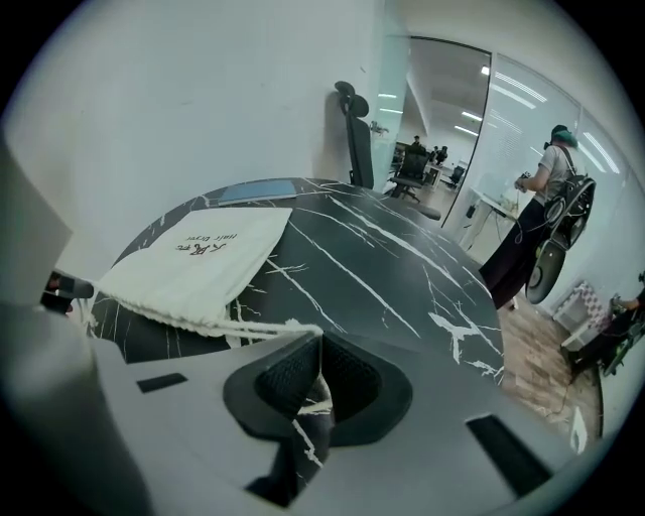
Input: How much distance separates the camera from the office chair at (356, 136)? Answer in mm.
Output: around 569 millimetres
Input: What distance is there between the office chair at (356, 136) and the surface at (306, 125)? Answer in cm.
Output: around 24.7 centimetres
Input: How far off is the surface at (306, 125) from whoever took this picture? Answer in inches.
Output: around 23.5 inches
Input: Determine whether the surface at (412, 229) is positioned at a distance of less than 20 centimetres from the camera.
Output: no
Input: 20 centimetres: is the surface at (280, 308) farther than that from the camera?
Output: no
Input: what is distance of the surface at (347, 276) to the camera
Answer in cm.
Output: around 20.2 centimetres
